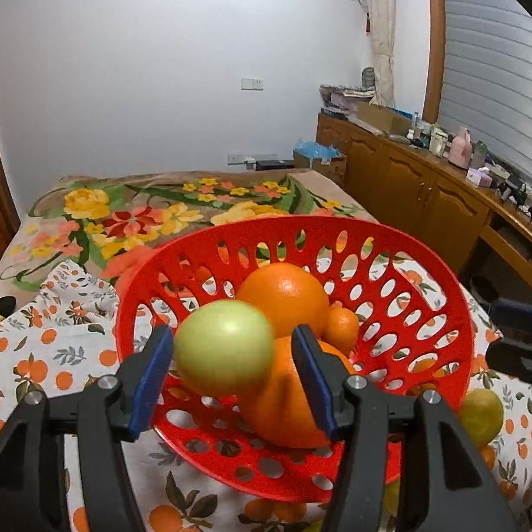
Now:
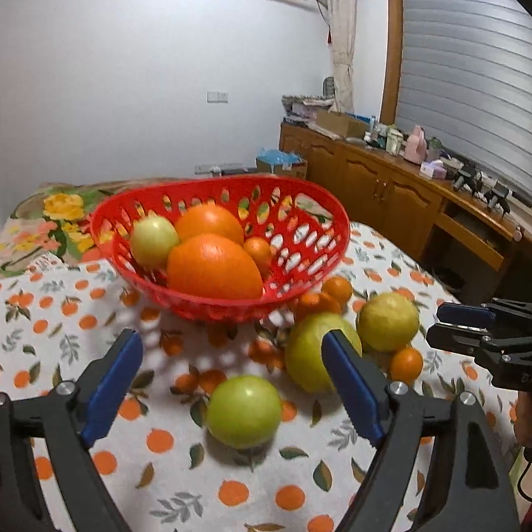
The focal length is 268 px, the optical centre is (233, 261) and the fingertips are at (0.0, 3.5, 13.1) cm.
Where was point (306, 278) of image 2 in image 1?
[406, 376]
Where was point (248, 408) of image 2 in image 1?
out of view
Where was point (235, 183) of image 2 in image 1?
[315, 223]
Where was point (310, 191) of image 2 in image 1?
[408, 246]
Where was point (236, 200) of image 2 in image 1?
[315, 248]
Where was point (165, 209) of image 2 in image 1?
[222, 262]
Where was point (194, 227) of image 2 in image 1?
[265, 298]
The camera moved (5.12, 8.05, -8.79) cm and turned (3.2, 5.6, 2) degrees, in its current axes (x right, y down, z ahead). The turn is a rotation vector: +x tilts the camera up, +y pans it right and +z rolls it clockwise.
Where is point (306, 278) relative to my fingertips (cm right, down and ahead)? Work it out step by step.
Same point in image 1: (406, 376)
Lens distortion: too large to triangulate
Depth ≈ 25.5 cm
Right of the camera ≈ 7.1 cm
Down from the camera ≈ 1.7 cm
From the fingertips = (right, down, depth) - fingertips = (7.1, 1.7, 25.5) - (0.0, 3.5, 13.1) = (7.1, -1.8, 12.4) cm
Between the fingers? no
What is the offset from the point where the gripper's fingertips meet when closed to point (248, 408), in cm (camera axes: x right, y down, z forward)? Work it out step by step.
Same point in image 1: out of view, so can't triangulate
Depth ≈ 14.7 cm
Right of the camera ≈ 0.9 cm
Down from the camera ≈ 9.1 cm
From the fingertips = (right, down, depth) - fingertips = (0.9, 9.1, 14.7) - (0.0, 3.5, 13.1) = (0.9, 5.6, 1.6) cm
Between the fingers? no
